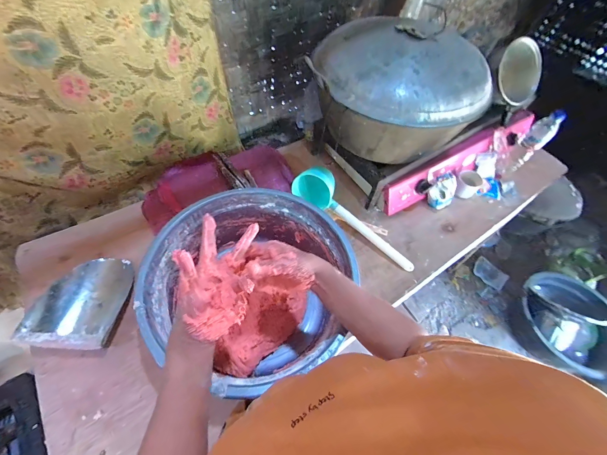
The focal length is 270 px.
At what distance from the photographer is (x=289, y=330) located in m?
0.60

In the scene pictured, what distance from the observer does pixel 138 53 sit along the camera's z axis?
0.60m

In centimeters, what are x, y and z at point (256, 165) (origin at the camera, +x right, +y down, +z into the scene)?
(-15.7, -20.7, 90.1)

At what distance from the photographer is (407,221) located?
0.83 meters

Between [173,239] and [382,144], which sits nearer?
[173,239]

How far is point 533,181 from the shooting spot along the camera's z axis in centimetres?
107.6

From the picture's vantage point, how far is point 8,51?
487mm

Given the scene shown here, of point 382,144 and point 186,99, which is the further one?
point 186,99

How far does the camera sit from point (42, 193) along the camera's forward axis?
706mm

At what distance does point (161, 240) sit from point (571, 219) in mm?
2117

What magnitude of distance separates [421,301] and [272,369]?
1345 millimetres

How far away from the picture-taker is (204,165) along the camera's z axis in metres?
0.94

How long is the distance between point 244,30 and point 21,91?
1.883 feet

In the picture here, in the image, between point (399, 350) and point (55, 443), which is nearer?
point (399, 350)

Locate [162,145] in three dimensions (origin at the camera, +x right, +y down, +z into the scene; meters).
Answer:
(-0.421, -0.245, 0.803)

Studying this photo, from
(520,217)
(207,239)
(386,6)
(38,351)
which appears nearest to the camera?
(207,239)

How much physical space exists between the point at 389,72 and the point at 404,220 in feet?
1.36

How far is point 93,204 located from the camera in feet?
2.67

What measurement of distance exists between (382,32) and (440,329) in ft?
5.08

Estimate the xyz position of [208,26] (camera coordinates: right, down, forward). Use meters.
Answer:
(-0.245, -0.518, 0.691)

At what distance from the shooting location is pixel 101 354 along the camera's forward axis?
22.34 inches

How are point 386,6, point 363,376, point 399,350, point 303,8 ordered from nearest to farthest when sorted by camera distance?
point 363,376 → point 399,350 → point 303,8 → point 386,6

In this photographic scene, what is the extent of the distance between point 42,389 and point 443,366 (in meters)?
0.72
